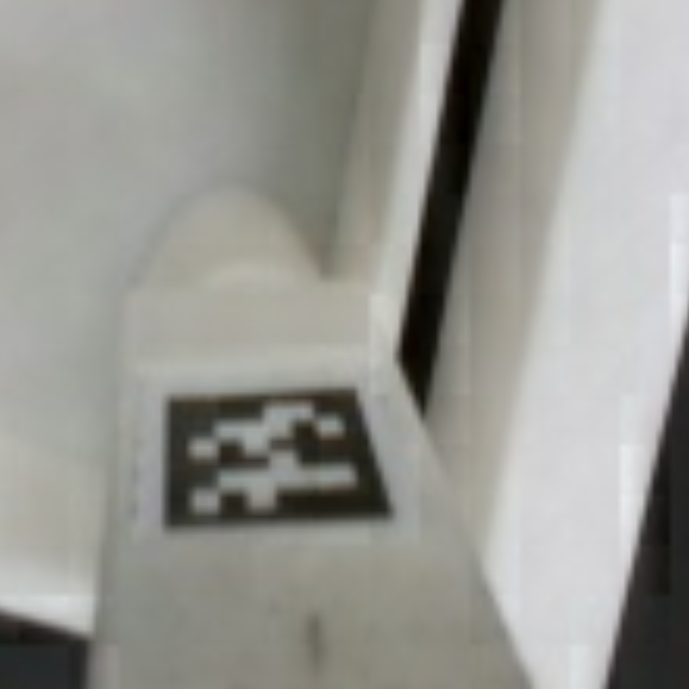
Q: how far point <247, 72> from point <84, 259>
[millimeters]
A: 29 millimetres
Q: At what distance from the camera does point <15, 322> appear (millimeters)?
A: 143 millimetres
Q: Give me the depth of point <59, 222>. [millimeters]
A: 142 millimetres
Q: What's the camera depth reading for point <40, 497> (millimeters)?
A: 138 millimetres
